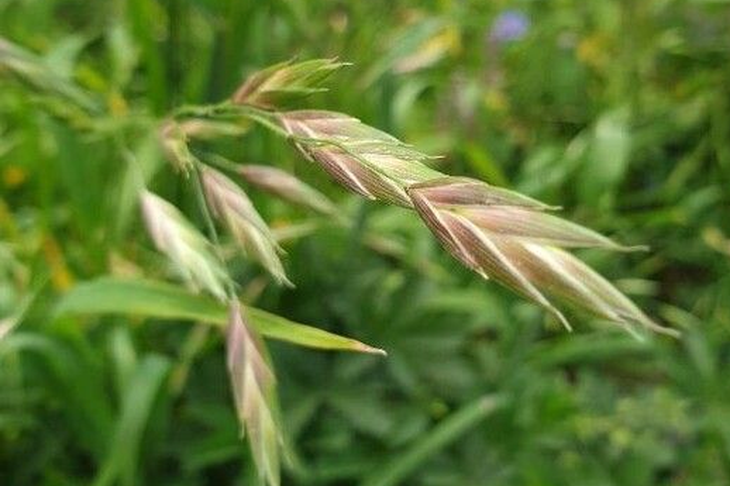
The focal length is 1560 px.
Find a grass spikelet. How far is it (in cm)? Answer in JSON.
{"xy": [468, 217], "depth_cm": 18.1}
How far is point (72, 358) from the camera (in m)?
0.27
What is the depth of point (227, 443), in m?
0.28
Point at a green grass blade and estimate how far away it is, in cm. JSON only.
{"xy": [190, 312], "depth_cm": 23.8}
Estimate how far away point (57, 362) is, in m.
0.27
